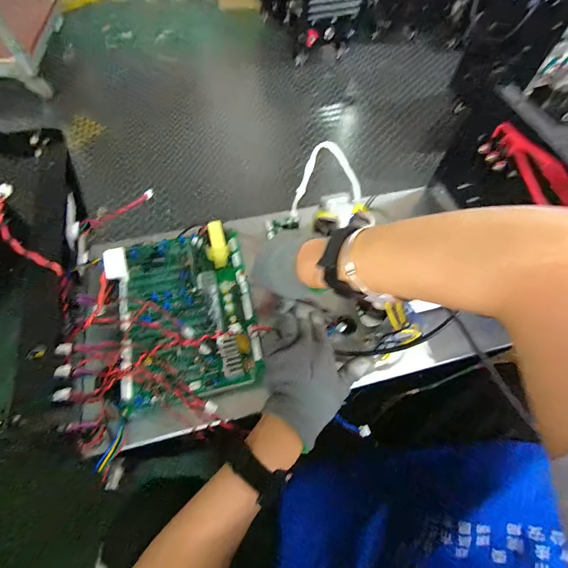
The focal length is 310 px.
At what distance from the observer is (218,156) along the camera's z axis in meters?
1.25

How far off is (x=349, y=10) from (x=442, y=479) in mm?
1762

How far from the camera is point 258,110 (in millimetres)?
1462

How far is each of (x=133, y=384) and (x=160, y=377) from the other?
30 millimetres

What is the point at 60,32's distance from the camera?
151.4cm

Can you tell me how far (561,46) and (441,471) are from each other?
1550 mm

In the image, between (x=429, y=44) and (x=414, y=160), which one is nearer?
(x=414, y=160)

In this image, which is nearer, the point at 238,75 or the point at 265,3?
the point at 265,3

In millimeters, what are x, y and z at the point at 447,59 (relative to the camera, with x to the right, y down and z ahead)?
(868, -1194, 1670)

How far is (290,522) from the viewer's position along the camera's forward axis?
0.45 meters

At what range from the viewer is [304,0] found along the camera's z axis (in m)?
1.39

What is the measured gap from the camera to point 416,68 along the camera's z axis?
1624 mm

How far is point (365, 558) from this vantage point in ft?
1.26

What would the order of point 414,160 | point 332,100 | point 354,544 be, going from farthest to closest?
point 332,100 → point 414,160 → point 354,544

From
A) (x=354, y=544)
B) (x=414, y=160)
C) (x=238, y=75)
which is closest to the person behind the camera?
(x=354, y=544)

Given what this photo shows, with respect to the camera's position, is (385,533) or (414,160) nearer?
(385,533)

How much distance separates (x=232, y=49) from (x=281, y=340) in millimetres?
2148

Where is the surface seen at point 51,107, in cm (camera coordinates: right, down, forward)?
(-100.3, -76.0, 135.7)

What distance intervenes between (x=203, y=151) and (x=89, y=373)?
3.702 feet

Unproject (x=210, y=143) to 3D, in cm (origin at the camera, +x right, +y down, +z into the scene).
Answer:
(-30.4, -57.9, 129.5)

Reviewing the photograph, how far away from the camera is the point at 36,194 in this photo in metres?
0.30

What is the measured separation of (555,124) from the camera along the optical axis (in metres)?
1.42

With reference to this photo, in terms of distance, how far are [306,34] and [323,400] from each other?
163.1cm
